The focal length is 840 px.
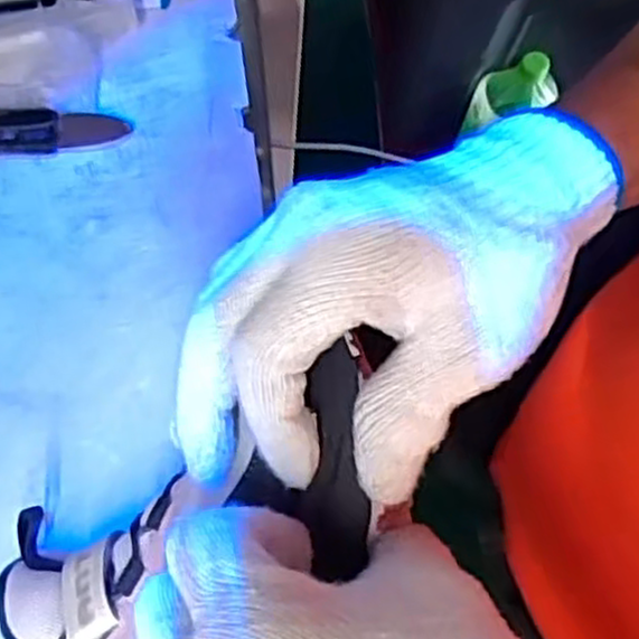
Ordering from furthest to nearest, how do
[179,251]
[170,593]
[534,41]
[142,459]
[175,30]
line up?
[534,41], [175,30], [179,251], [142,459], [170,593]

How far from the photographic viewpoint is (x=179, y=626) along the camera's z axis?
247 mm

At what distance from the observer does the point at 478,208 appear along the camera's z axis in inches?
11.03

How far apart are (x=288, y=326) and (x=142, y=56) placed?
24.8 cm

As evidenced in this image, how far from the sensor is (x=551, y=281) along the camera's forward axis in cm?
28.8

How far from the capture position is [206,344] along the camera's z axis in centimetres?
28.9

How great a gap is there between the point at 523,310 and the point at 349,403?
68mm

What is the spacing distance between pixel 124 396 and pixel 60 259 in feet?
0.27

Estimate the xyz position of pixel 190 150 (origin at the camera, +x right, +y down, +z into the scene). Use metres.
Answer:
(-0.068, -0.089, 0.436)

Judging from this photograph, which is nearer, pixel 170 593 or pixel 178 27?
pixel 170 593

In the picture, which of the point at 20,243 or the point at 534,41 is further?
the point at 534,41

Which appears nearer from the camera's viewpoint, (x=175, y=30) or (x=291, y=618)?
(x=291, y=618)

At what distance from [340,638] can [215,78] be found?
0.32 metres

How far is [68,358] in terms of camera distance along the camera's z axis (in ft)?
1.29

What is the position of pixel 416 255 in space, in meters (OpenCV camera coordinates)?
(0.030, -0.020, 0.270)

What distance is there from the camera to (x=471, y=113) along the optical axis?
1.05 m

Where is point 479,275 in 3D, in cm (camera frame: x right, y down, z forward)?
(5.0, -1.4, 27.5)

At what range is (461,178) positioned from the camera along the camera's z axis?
28.7cm

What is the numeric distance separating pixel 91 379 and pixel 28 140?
5.17 inches

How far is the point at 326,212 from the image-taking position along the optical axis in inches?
10.78

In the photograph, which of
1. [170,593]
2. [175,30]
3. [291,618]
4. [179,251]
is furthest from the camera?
[175,30]

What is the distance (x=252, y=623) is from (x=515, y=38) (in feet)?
2.81

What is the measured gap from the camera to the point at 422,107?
3.415 ft
